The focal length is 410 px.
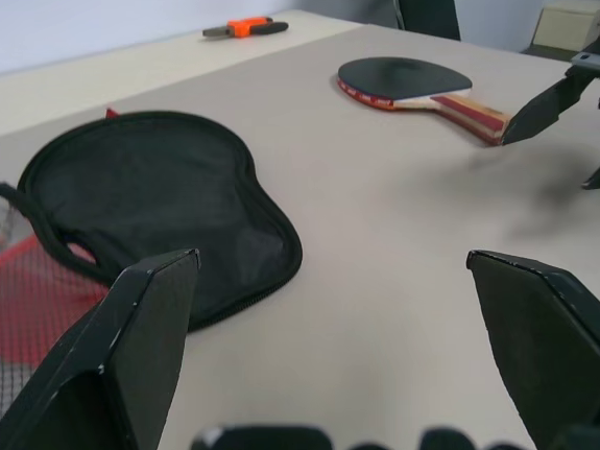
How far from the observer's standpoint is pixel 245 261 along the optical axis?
0.253 m

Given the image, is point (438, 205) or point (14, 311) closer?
point (14, 311)

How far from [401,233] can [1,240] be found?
266 millimetres

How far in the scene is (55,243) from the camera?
0.244m

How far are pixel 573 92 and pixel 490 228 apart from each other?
12.4 centimetres

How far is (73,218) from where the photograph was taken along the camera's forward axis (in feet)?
0.926

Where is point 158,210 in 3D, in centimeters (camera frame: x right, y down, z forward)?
(-10.0, -1.0, 29.5)

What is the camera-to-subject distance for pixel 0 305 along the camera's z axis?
0.224 m

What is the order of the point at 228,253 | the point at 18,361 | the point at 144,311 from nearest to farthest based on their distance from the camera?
1. the point at 144,311
2. the point at 18,361
3. the point at 228,253

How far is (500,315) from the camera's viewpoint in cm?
9.0

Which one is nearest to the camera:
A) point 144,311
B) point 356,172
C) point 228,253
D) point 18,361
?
point 144,311

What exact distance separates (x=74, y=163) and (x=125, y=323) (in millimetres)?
324

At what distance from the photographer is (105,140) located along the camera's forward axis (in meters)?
0.370

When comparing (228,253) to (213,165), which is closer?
(228,253)

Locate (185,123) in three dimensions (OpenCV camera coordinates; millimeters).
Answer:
(-109, -97, 399)

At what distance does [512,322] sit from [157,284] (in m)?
0.071

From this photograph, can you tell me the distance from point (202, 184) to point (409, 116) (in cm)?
23.2

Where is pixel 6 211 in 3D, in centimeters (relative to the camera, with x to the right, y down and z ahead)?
(-21.2, -1.0, 29.9)

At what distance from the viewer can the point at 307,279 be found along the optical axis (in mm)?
249

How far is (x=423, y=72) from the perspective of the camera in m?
0.516

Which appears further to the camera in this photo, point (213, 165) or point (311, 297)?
point (213, 165)

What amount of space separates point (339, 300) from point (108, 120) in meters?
0.291

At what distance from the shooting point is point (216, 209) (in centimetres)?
29.5
